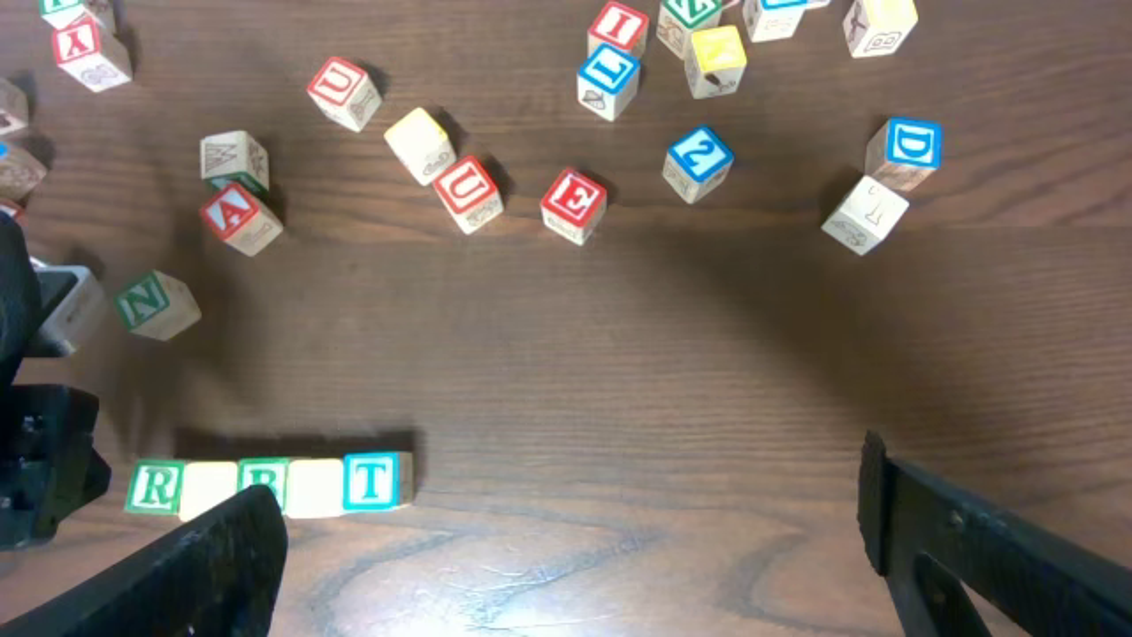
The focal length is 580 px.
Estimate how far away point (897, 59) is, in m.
0.392
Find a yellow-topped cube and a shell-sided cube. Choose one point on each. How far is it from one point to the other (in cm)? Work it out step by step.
Yellow-topped cube: at (713, 64), depth ≈ 36.2 cm
Shell-sided cube: at (867, 214), depth ≈ 33.3 cm
Gap in the image plane ≈ 12.9 cm
Depth gap = 36.2 - 33.3 = 2.9 cm
Straight-line distance = √(gap in the image plane² + depth gap²) = √(12.9² + 2.9²) = 13.2 cm
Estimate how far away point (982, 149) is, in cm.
37.3
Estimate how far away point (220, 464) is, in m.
0.315
